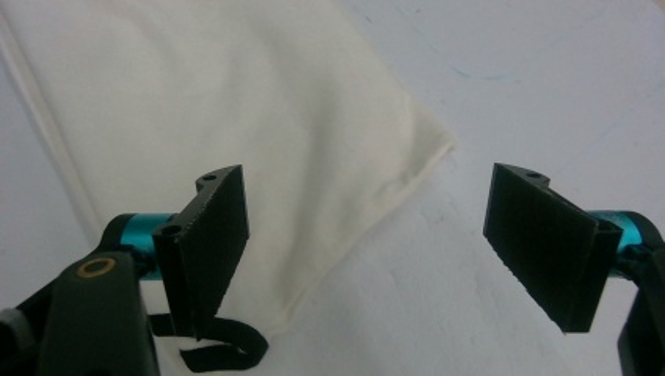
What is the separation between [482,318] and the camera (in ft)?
0.602

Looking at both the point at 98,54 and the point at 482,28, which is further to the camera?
the point at 482,28

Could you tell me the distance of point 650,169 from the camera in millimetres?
228

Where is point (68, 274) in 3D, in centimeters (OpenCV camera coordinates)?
(-4.8, 1.6, 6.2)

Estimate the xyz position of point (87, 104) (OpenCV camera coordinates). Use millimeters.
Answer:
(-136, -47, 188)

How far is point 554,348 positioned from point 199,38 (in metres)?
0.274

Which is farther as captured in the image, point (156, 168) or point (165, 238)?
point (156, 168)

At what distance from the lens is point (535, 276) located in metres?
0.088

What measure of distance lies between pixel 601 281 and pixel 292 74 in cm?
18.8

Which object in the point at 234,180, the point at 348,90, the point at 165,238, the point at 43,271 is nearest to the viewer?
the point at 165,238

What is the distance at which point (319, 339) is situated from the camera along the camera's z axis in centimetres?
17.0

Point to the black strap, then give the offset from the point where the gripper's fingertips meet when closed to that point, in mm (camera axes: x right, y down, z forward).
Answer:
[223,345], offset (-60, 67, 50)

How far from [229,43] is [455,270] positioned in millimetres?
194

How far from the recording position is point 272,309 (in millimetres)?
172

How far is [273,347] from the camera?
16.7cm

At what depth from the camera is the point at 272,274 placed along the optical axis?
0.177 metres

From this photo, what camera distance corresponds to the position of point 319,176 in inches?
7.71

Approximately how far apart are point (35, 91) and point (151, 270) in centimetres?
18.1
